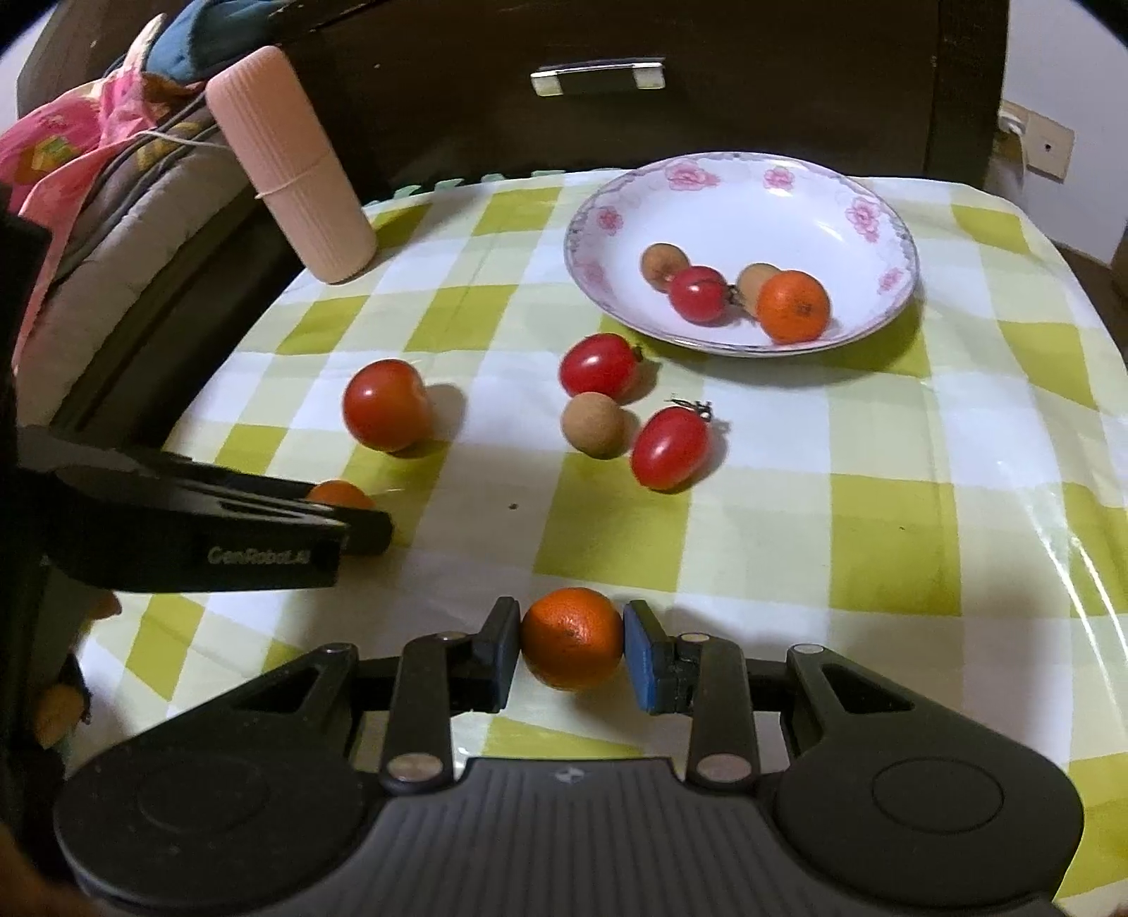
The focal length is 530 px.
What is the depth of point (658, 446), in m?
0.196
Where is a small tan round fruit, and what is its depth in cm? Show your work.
Position in the image: (593, 422)
Opposite edges: (560, 424), (625, 424)
Size in pixels = 625 - 560 = 65 px
Real size ~ 2.7 cm
Distance = focal length * real size / size in pixels = 530 * 2.7 / 65 = 22.0 cm
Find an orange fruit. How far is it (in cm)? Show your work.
Position in the image: (569, 632)
Opposite edges: (571, 587), (571, 690)
Size in pixels = 690 - 587 = 103 px
Real size ~ 2.8 cm
Distance = focal length * real size / size in pixels = 530 * 2.8 / 103 = 14.4 cm
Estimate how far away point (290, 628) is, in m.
0.209
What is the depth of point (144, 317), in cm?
28.2
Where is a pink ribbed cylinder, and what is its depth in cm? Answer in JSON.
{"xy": [260, 106], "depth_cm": 21.3}
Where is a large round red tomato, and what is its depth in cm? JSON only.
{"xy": [385, 405], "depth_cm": 22.1}
